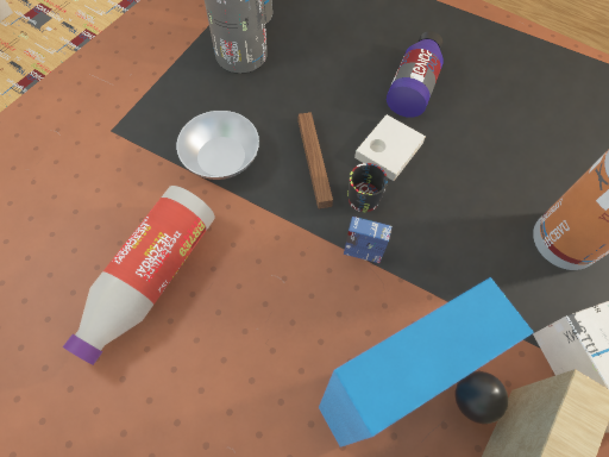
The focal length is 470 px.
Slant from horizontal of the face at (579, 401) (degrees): 0
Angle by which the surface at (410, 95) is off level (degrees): 89
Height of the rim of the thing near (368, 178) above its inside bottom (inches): 1.3
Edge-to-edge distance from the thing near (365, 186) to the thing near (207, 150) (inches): 4.1
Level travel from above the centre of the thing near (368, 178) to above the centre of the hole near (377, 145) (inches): 2.5
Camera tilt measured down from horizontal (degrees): 64
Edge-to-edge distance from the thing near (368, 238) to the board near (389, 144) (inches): 3.4
